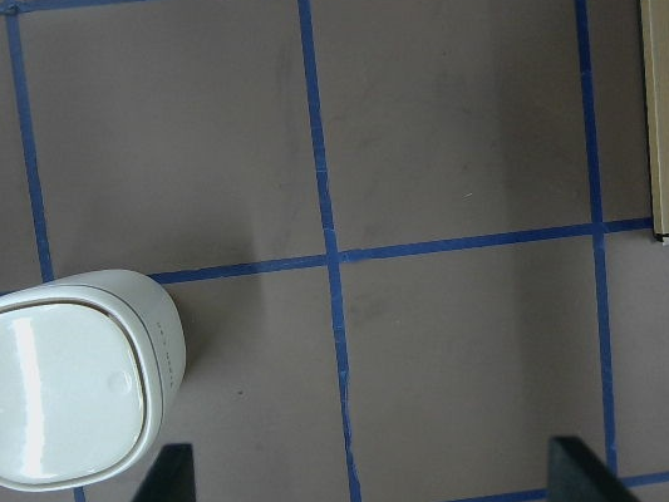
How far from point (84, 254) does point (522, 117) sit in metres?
0.393

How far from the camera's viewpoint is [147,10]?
0.474 metres

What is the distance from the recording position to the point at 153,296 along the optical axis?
17.42 inches

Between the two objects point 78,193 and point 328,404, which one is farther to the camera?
point 328,404

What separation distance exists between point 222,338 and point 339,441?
0.460 feet

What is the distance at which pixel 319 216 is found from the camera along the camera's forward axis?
0.503 meters

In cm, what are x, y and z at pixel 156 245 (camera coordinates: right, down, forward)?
(-15.3, -0.5, 49.8)

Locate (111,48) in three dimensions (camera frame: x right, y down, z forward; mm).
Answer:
(-184, -167, 476)

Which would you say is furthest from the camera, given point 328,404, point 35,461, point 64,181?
point 328,404

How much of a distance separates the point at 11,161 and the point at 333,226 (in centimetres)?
27.5

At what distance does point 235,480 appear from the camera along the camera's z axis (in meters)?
0.526

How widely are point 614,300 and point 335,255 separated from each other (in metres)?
0.253

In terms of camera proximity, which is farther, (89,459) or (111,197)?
(111,197)

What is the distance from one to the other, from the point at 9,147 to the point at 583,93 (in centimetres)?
48.8

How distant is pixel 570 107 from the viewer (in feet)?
1.655

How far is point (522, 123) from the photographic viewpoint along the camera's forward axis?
1.653 feet

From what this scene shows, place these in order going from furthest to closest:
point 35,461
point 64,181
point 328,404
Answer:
point 328,404 > point 64,181 > point 35,461

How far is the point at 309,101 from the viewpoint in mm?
491

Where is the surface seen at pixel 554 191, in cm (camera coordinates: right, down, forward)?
(19.1, -5.2, 51.2)

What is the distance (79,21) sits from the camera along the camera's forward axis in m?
0.472

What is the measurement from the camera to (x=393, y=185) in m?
0.504

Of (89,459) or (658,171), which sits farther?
(658,171)

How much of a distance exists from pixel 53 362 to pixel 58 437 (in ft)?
0.163
